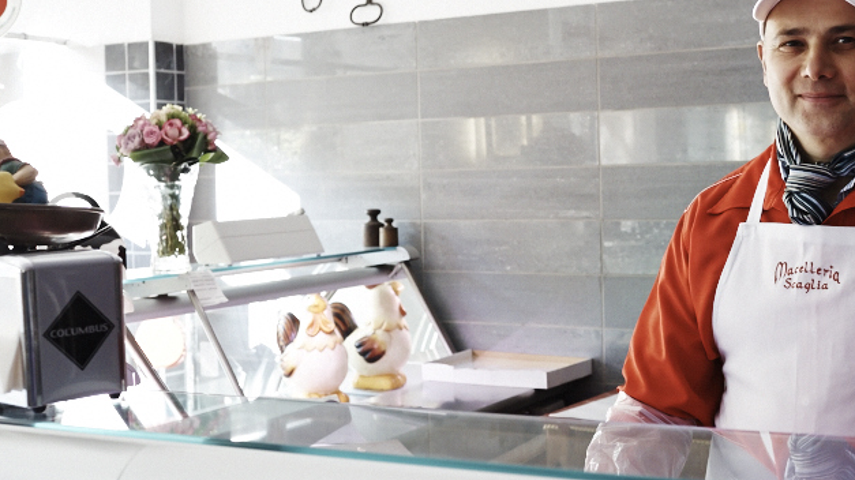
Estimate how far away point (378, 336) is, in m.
3.68
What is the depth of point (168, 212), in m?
3.32
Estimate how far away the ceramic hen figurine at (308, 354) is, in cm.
341.2
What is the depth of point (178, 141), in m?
3.30
